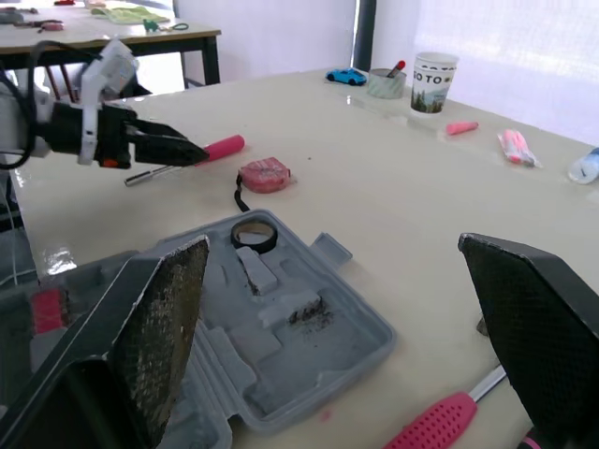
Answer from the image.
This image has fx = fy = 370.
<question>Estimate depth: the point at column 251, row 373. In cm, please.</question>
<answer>about 23.7 cm</answer>
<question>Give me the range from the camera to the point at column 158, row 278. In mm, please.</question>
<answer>about 72 mm</answer>
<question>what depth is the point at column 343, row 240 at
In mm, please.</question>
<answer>about 388 mm</answer>
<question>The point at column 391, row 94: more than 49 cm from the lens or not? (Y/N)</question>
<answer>Y</answer>
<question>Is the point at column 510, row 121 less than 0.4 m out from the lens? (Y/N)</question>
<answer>N</answer>
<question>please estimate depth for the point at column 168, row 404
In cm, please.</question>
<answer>about 7.2 cm</answer>
